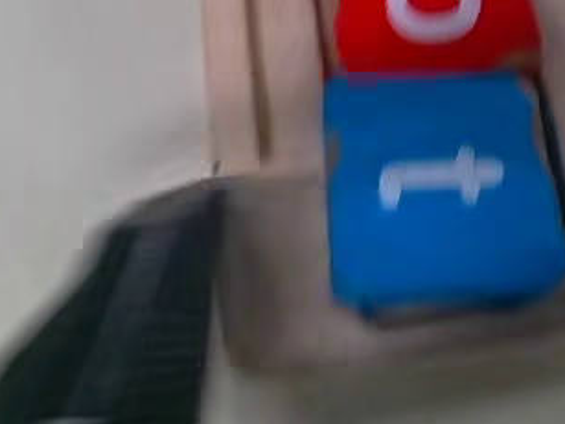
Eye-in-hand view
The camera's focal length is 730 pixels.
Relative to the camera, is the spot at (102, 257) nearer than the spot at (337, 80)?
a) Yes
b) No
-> a) Yes
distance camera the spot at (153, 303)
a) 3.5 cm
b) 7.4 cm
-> b) 7.4 cm
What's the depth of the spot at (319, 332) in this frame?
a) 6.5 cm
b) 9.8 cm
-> b) 9.8 cm
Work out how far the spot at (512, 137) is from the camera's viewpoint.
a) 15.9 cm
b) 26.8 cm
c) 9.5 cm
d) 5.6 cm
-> c) 9.5 cm
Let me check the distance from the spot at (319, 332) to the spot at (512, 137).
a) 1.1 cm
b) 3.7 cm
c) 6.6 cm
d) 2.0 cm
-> b) 3.7 cm
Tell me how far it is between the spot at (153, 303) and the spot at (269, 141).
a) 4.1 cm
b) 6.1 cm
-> a) 4.1 cm
